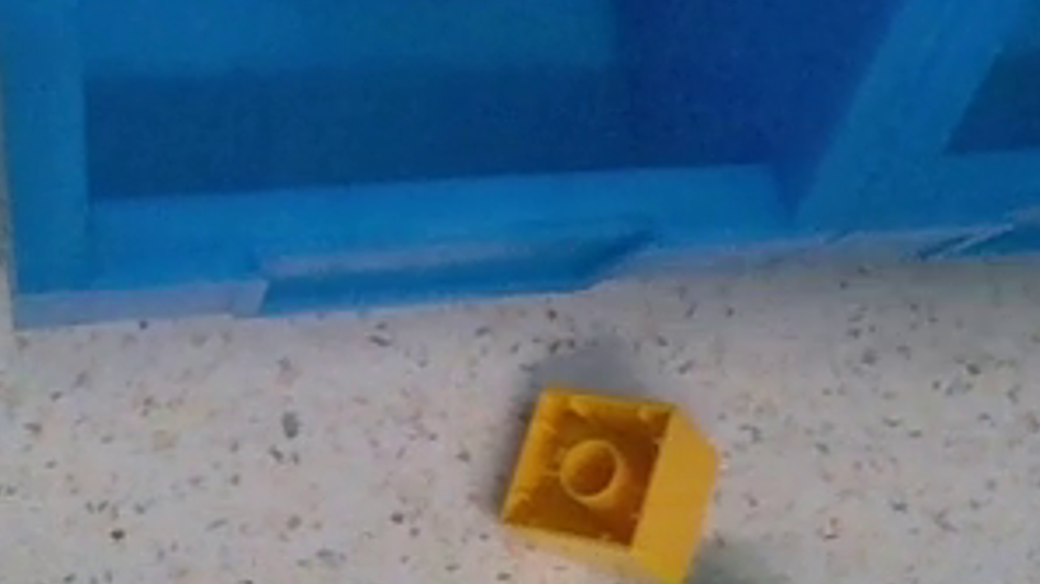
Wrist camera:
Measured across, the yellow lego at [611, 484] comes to 4.0 cm.
